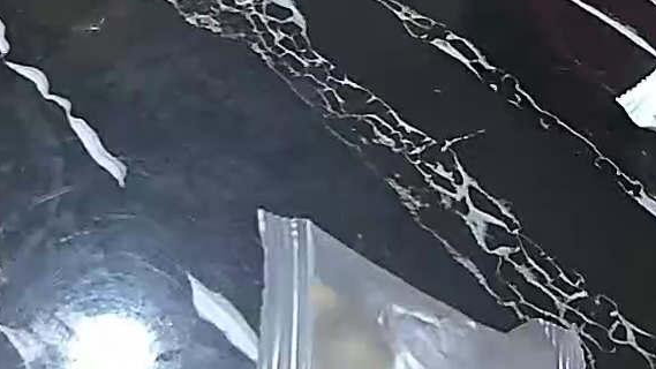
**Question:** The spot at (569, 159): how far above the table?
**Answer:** It's 0.000 meters up.

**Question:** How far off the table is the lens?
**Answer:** The camera is at 0.130 meters.

